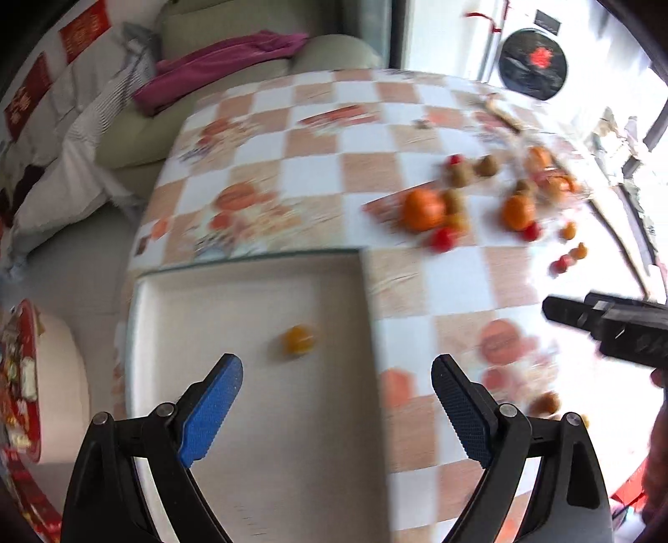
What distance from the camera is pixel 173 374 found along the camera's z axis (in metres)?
0.187

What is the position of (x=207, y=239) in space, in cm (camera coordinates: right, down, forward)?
(-13.2, -4.6, 23.7)

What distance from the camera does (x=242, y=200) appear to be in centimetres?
25.2

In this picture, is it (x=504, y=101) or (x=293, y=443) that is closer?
(x=293, y=443)

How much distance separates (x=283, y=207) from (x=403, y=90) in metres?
0.293

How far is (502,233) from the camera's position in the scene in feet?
0.740

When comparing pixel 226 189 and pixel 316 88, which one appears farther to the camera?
pixel 316 88

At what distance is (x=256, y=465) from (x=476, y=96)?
0.591 metres

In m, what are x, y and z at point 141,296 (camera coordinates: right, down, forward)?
(-0.178, 0.011, 0.186)

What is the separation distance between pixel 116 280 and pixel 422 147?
1.279 meters

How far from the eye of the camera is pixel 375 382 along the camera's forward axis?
7.17 inches

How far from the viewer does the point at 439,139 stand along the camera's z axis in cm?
27.6

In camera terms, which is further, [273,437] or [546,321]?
[546,321]

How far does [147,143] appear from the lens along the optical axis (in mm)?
536

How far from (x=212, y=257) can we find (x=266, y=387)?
5.23 inches

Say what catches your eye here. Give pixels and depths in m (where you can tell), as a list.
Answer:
- sofa (229,21)
- purple cloth (217,62)
- white tray (208,304): 0.210 m
- small yellow-orange fruit (299,339): 0.178 m
- washing machine (532,62)

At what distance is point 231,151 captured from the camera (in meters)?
0.284

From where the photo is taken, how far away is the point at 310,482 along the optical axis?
0.506 feet
